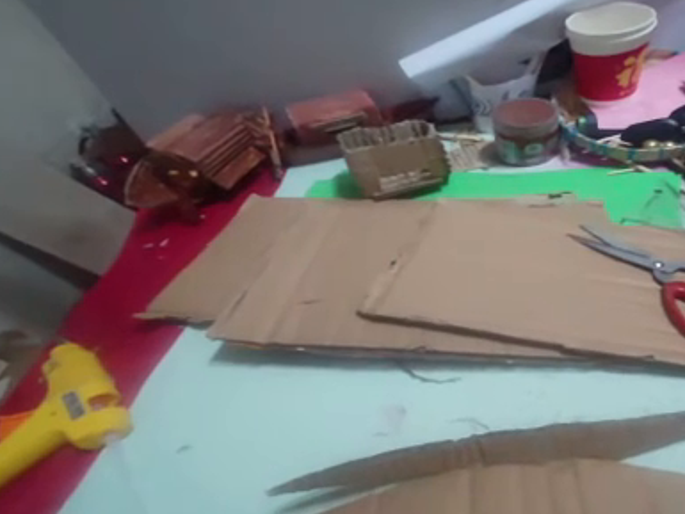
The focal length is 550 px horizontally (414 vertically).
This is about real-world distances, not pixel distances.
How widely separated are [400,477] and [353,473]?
0.023 meters

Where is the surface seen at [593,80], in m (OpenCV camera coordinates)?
(0.226, -0.215, 0.479)

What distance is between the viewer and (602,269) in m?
0.330

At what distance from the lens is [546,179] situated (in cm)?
46.2

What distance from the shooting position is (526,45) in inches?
19.68

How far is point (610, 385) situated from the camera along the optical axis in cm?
28.0

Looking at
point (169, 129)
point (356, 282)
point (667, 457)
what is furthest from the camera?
point (169, 129)

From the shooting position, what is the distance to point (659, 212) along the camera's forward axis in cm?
38.2

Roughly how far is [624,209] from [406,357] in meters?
0.226

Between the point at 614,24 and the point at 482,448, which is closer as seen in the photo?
the point at 482,448

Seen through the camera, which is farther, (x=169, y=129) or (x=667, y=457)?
(x=169, y=129)

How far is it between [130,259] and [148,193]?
0.266ft

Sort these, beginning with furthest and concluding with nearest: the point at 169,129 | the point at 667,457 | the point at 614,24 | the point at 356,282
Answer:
the point at 169,129 → the point at 614,24 → the point at 356,282 → the point at 667,457

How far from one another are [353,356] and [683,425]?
0.189 metres

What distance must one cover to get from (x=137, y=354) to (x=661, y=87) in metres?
0.540

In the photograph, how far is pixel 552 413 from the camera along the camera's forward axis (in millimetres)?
279

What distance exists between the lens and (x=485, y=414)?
294 millimetres

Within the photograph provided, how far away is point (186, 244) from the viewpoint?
537mm

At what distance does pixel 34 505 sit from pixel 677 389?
0.361 metres

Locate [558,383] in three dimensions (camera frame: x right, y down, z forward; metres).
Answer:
(0.121, 0.096, 0.292)

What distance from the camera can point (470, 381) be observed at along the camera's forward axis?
0.314 m

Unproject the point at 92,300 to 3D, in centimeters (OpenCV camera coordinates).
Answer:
(-19.3, 4.9, 50.1)

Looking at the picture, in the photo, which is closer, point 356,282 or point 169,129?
point 356,282
